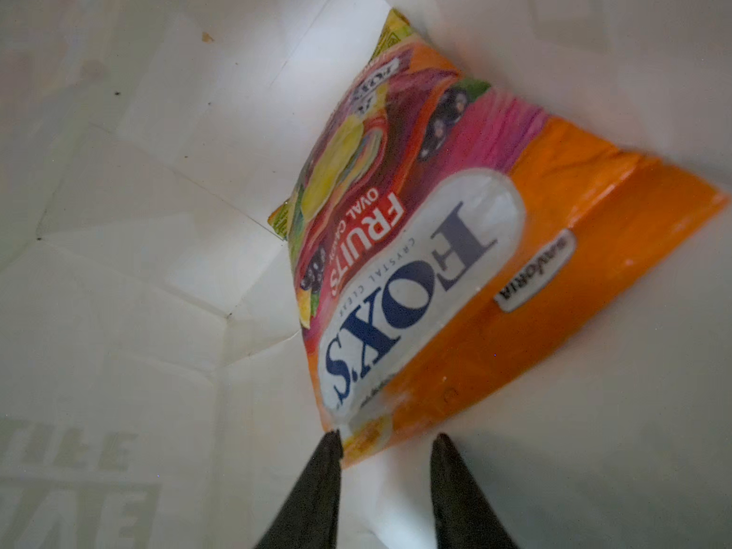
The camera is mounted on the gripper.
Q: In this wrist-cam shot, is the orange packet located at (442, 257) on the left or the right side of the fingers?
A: Right
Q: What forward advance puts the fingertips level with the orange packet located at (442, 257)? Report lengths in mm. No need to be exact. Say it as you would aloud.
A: Fifteen millimetres
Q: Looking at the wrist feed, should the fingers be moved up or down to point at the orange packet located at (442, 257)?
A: Up
